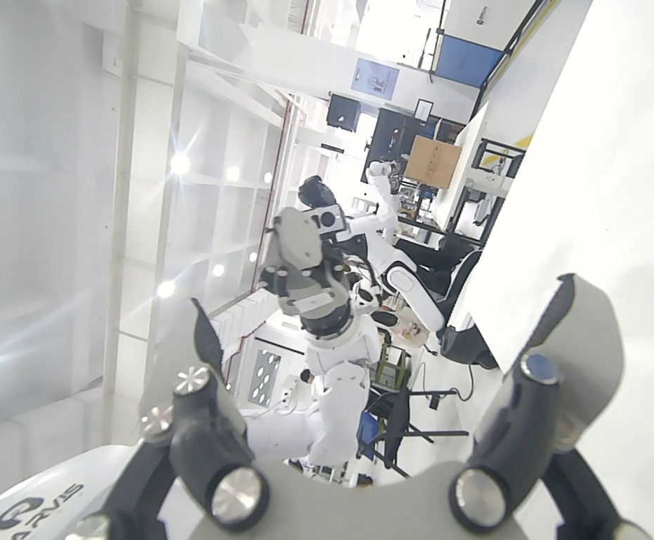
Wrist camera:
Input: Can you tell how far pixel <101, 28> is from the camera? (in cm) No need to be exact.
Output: approx. 319 centimeters
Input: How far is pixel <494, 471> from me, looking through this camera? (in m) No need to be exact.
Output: approx. 0.06 meters
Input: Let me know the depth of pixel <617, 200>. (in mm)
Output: approx. 260 millimeters
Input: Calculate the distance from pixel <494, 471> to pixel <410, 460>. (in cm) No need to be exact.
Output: approx. 355 centimeters
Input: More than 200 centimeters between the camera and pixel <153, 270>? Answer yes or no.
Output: yes
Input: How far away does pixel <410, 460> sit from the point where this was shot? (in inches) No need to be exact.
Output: approx. 117 inches
